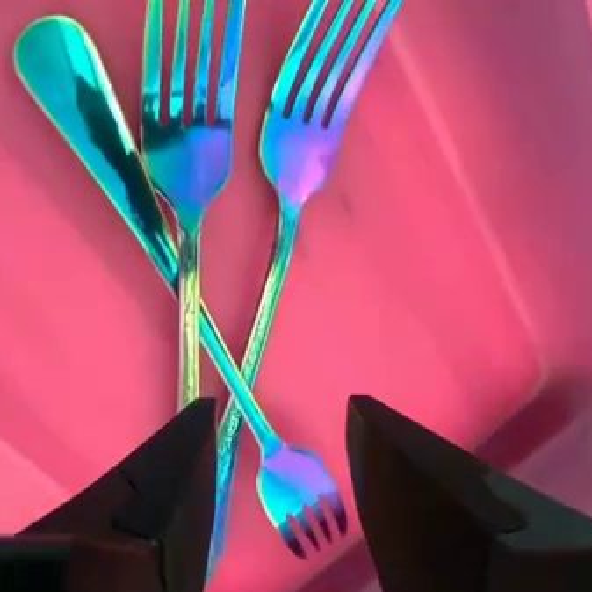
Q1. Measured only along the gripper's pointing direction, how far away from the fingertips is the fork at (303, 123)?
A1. 7.4 cm

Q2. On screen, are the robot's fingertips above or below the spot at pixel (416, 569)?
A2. above

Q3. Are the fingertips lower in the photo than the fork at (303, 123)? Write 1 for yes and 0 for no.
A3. 1

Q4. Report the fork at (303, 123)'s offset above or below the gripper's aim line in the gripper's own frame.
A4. up 5.1 cm

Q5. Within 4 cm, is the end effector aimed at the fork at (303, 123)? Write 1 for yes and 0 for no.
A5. 0

